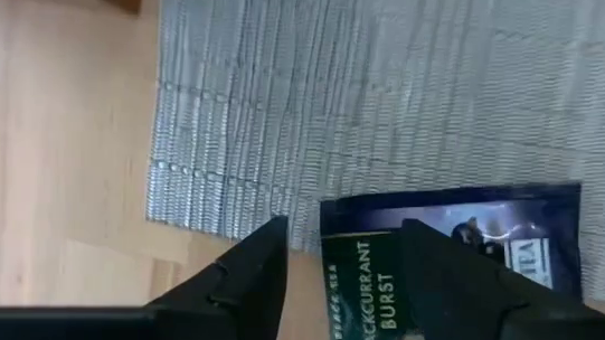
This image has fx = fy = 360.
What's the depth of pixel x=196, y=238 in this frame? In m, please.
0.121 m
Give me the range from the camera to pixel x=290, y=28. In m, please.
0.111 m
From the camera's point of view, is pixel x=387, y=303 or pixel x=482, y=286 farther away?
pixel x=387, y=303
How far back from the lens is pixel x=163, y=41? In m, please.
0.115 m
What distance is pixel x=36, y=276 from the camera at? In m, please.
0.128 m
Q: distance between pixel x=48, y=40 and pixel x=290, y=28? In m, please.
0.077 m
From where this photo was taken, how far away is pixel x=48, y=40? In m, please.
0.118 m
